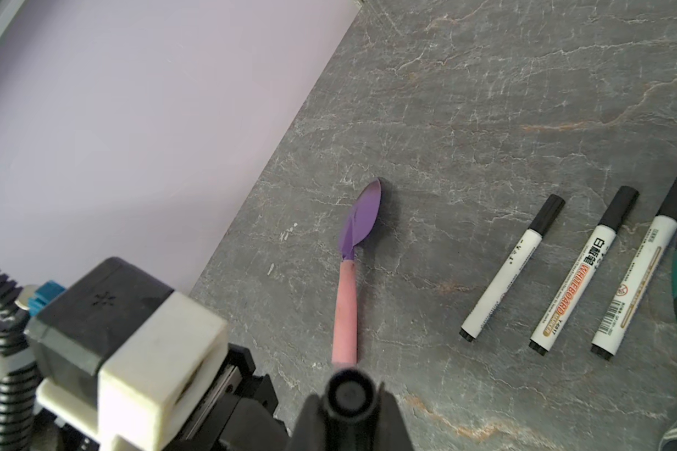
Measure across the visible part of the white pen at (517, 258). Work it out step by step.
Physical span ≈ 13.7 cm
Endpoints: (464, 338), (559, 196)
Span in the image = sqrt((559 - 464)^2 + (338 - 196)^2) = 171 px
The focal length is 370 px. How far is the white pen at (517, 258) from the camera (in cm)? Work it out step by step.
Depth = focal length * physical span / span in the image = 370 * 13.7 / 171 = 29.6 cm
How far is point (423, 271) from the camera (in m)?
0.373
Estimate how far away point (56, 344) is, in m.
0.100
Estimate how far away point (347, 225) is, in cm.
43.4
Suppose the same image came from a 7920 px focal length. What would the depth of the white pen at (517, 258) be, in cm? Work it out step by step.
Depth = focal length * physical span / span in the image = 7920 * 13.7 / 171 = 634.5 cm
